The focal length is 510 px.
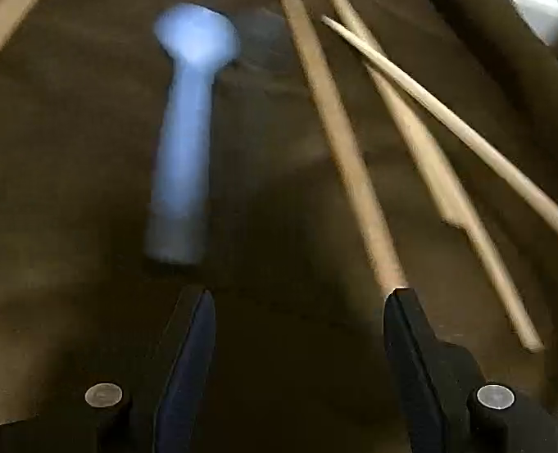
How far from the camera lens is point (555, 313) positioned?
0.215m

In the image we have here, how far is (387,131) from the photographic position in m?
0.253

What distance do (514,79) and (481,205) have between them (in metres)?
0.107

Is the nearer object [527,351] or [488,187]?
[527,351]

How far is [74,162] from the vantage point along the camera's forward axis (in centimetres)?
18.9

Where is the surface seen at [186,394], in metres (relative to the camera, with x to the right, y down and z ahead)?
(-0.017, 0.031, 0.089)

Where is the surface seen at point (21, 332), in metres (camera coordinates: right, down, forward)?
(-0.084, 0.037, 0.149)

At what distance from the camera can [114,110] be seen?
8.20 inches

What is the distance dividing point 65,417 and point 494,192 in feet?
0.779

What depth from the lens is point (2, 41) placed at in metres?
0.205

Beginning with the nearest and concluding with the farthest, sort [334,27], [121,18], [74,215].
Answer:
[74,215]
[121,18]
[334,27]

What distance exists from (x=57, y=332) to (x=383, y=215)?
0.143 m

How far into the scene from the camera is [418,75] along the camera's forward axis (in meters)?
0.289

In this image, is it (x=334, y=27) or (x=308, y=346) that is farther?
(x=334, y=27)

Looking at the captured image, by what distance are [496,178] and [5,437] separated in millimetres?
256

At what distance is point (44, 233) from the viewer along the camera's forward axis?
170mm

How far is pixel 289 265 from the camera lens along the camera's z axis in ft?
0.637

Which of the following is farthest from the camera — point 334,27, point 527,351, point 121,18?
point 334,27

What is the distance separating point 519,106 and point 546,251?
0.105 m

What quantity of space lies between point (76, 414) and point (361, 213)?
163 millimetres

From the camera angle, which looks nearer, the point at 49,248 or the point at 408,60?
the point at 49,248

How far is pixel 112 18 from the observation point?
0.777 feet

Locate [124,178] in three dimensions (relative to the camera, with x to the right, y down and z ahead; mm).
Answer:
(-61, -18, 192)
